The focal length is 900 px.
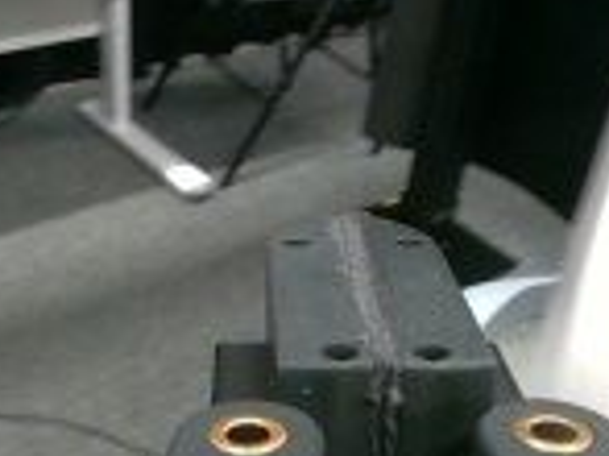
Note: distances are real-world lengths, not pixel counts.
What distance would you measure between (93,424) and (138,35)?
50.88 inches

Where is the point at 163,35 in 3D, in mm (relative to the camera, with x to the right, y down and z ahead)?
(-379, -510, 2464)

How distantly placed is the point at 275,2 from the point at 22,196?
702mm

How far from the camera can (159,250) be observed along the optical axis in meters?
1.860

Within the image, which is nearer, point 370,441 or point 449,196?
point 370,441

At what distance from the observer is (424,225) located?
1877 mm

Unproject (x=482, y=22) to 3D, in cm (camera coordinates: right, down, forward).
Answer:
(32.1, -36.7, 168.0)

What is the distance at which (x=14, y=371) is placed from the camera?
4.951 ft

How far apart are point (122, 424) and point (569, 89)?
993mm

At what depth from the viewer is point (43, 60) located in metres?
2.328

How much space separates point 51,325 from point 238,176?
687mm

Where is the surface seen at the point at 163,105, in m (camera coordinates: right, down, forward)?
(-0.377, -0.321, 2.438)

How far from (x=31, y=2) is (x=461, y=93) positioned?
0.995 meters

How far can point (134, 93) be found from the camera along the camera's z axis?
2.467 meters

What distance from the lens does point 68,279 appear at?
5.726 ft

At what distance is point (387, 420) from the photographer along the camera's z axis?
8.4 cm

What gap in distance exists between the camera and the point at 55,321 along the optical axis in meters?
1.635

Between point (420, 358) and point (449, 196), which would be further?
point (449, 196)

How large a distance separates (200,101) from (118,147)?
1.157 feet

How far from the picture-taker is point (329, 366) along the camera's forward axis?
0.084 metres
